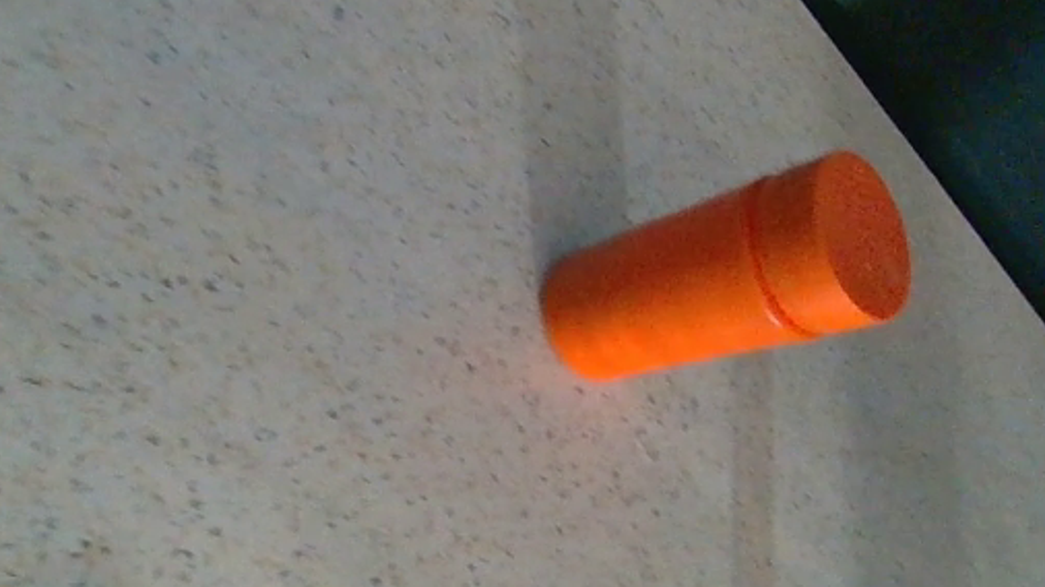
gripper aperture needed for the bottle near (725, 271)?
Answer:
4.8 centimetres
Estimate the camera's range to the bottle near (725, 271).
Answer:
23.5 centimetres
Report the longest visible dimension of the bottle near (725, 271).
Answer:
11.8 centimetres
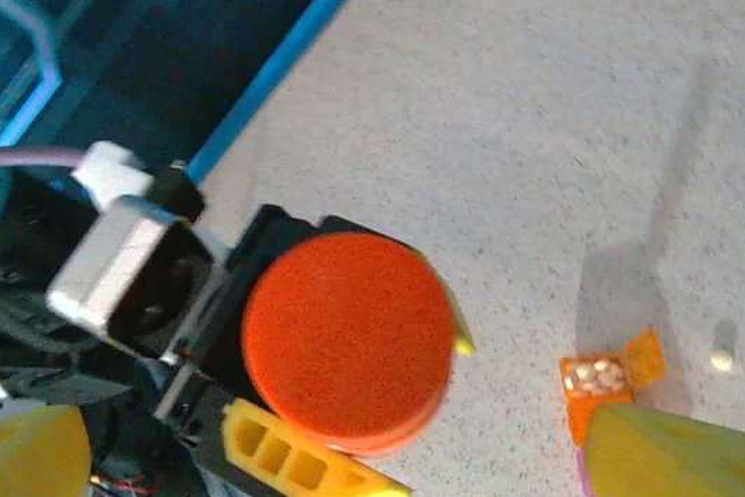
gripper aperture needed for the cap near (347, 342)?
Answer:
5.0 centimetres
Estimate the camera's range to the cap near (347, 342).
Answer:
12.9 centimetres
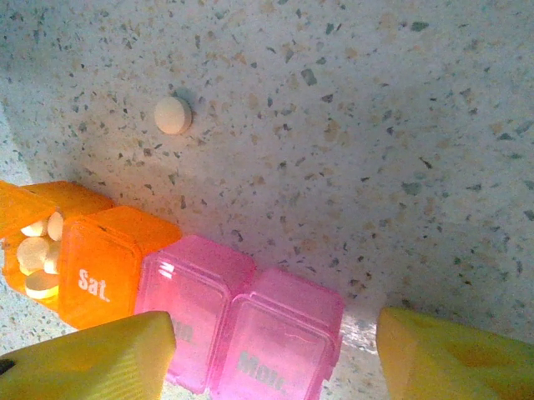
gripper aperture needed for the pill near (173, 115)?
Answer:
1.2 centimetres
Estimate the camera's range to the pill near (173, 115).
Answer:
9.9 centimetres
